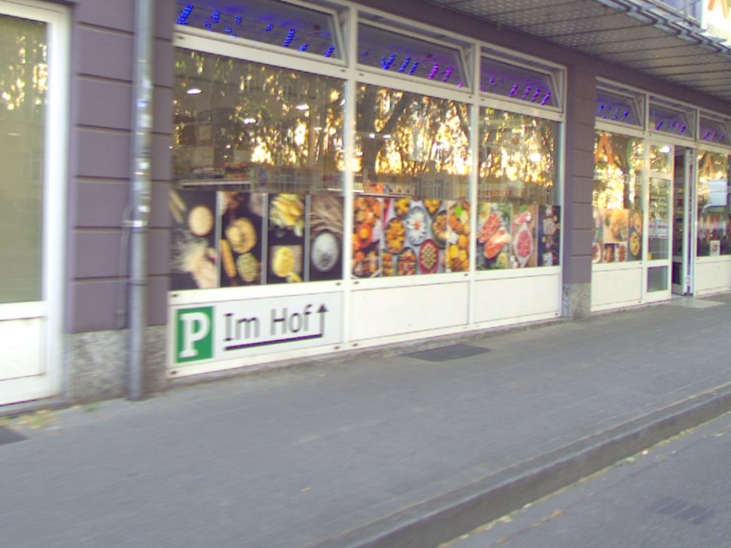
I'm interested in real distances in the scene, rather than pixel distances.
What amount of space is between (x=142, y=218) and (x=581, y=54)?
6.61m

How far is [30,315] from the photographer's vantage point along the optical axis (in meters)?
4.75

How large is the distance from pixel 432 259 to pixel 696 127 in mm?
7360

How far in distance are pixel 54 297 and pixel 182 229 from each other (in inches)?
42.7

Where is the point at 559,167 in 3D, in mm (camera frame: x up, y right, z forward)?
(1272, 2347, 10061)

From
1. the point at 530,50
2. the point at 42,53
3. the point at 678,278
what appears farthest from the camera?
the point at 678,278

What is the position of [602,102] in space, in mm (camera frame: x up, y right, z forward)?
(2494, 3511, 12264)

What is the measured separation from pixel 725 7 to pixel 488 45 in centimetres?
308

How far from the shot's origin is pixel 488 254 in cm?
871

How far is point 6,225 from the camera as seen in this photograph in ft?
15.2

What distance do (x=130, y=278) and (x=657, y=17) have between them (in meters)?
8.35

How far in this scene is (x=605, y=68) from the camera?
1033cm

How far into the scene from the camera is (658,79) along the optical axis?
11462mm

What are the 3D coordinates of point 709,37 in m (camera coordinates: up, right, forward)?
(2.53, 3.78, 9.16)

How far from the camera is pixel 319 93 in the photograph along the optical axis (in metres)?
12.8

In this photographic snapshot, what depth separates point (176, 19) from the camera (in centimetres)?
523

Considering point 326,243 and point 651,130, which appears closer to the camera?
point 326,243

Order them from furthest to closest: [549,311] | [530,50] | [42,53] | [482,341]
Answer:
[549,311], [530,50], [482,341], [42,53]

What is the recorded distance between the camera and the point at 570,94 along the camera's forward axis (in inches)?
389

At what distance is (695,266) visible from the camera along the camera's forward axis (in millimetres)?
13621

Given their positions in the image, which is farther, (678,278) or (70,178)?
(678,278)

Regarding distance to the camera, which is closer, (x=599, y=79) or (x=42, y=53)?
(x=42, y=53)

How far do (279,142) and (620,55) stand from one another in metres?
12.7
